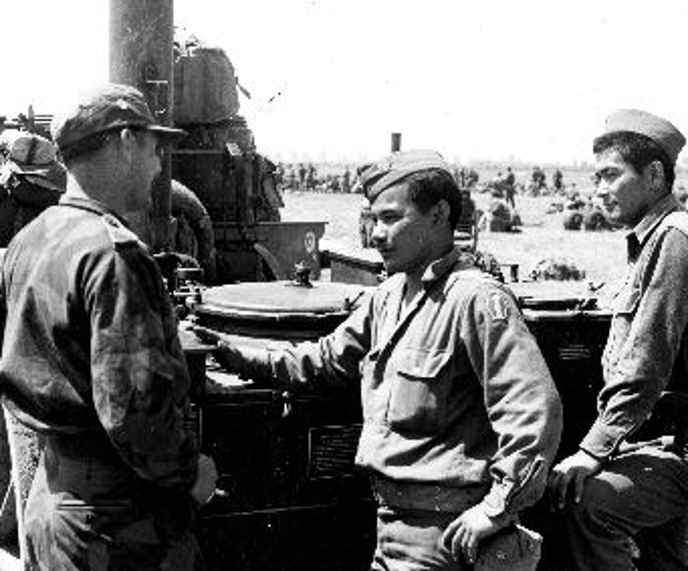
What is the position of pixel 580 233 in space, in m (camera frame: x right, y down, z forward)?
(5.70, -1.27, 28.22)

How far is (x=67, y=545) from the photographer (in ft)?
9.21

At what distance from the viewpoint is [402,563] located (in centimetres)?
308

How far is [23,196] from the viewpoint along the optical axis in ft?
14.8

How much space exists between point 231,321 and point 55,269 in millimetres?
970

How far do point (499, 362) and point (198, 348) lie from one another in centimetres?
80

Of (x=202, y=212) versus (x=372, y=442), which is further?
(x=202, y=212)

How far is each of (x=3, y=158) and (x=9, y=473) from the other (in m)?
1.62

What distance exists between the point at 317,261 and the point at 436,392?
3690mm

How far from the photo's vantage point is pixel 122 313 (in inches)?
106

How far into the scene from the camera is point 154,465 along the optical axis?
107 inches

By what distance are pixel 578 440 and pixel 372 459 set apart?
1.00 meters

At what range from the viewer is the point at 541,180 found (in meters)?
47.6

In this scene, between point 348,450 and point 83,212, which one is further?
point 348,450

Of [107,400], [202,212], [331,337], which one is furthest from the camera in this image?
[202,212]

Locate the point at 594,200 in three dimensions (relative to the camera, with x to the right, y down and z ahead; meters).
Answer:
(7.55, -2.55, 35.22)

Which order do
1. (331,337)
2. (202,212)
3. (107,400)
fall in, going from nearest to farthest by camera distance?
(107,400), (331,337), (202,212)

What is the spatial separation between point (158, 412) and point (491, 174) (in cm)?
6925

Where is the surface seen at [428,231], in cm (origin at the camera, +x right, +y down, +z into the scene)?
(23, -15, 315)

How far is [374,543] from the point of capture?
3642mm

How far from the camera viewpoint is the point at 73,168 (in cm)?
296

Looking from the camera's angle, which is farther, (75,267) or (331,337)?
(331,337)

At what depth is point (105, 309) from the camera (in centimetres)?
270
